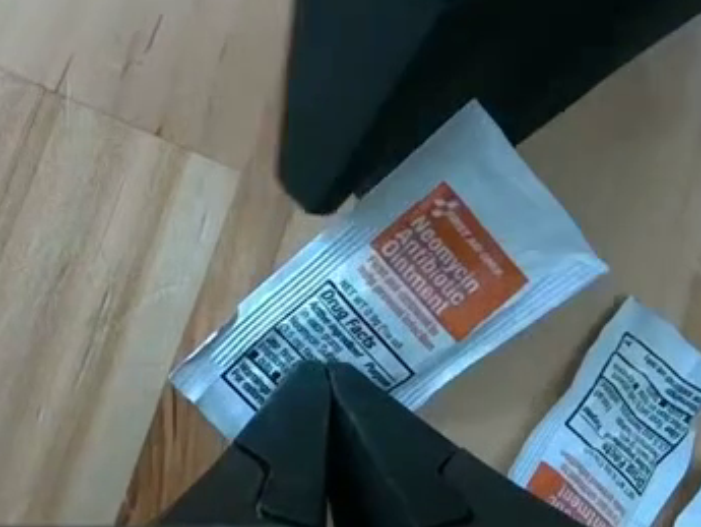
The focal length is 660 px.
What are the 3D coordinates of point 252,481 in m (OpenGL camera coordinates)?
(-0.010, -0.022, -0.065)

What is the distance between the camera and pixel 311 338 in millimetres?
107

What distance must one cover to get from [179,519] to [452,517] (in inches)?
0.98

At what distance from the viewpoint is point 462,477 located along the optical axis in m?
0.069

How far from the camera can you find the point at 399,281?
10.9 centimetres

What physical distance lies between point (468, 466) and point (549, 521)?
1.1 cm

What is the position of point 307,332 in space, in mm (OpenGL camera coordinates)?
(-7, -11, -107)

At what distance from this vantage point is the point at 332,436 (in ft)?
0.278

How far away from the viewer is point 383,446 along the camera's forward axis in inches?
2.98

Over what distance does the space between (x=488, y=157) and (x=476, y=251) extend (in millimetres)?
15

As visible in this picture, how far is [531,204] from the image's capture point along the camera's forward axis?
4.39 inches

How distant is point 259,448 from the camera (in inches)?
2.85

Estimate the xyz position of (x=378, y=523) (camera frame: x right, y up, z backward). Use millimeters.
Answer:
(3, -28, -71)

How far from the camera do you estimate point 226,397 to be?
0.105 meters

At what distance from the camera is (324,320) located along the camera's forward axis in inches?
4.23
